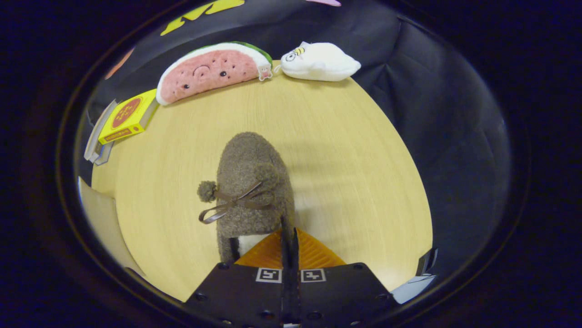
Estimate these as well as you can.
Prompt: What depth would a depth sensor at the camera report for the watermelon plush at (211, 70)? Use a full sentence.
Response: The distance between the lens and the watermelon plush at (211, 70) is 8.2 in.

Prompt: Pixel (210, 170) is how far from the camera? Use a full sentence.
Response: Relative to the camera, pixel (210, 170) sits at a depth of 7.7 in.

Prompt: What is the direct line distance between the watermelon plush at (211, 70) and pixel (210, 170)? Use a full sentence.
Response: The actual distance between the watermelon plush at (211, 70) and pixel (210, 170) is close to 10.0 in.

Prompt: Of the white plush at (321, 61) and pixel (274, 85), which has the smaller depth? Use a full sentence.
Response: The nearer to the camera, of the white plush at (321, 61) and pixel (274, 85), is the white plush at (321, 61).

Prompt: Determine the distance from the white plush at (321, 61) to pixel (357, 198). Use a full sentence.
Response: As the crow flies, the white plush at (321, 61) to pixel (357, 198) is 12.7 in.

Prompt: Less than 20 in from the camera: is that where pixel (231, 98) is? (Y/N)
Response: Y

